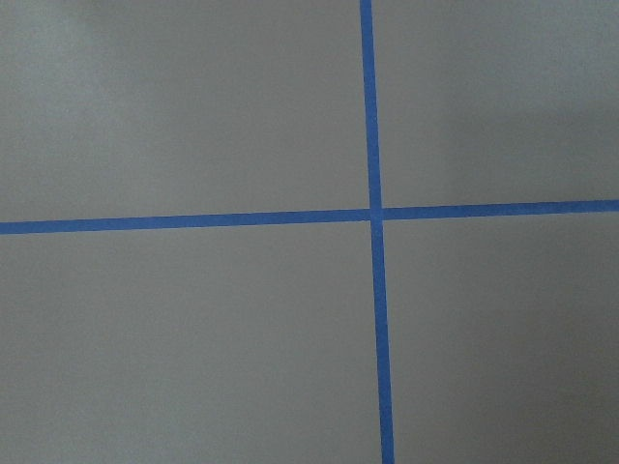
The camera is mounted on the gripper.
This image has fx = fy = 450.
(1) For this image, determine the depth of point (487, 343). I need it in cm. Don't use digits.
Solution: thirty-six centimetres
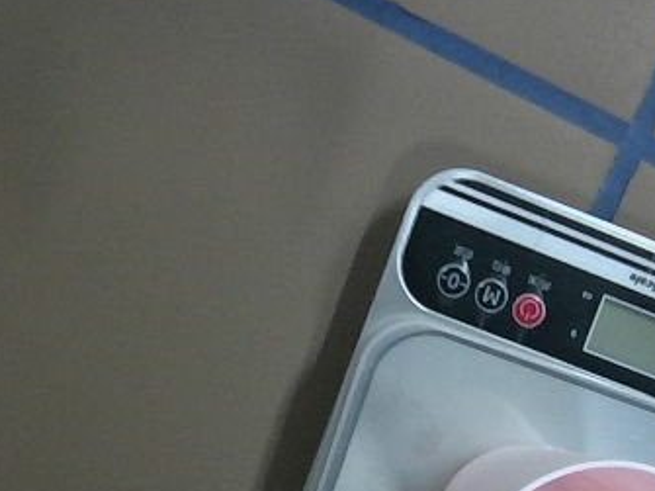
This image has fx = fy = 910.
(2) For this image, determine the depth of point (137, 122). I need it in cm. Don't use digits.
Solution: thirty-nine centimetres
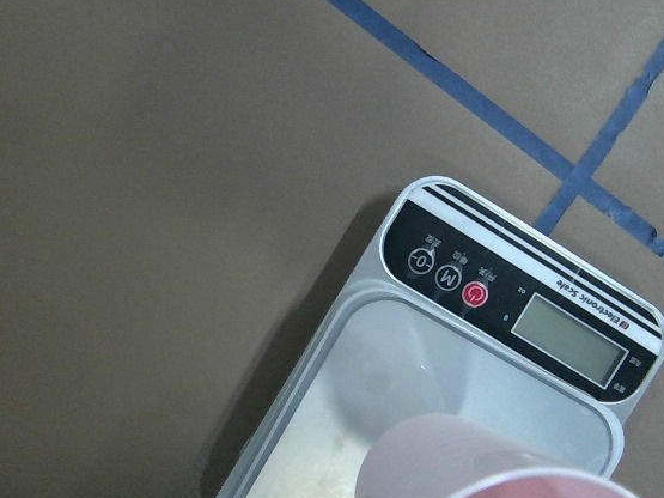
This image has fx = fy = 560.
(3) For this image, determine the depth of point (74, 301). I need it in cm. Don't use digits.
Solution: twenty-five centimetres
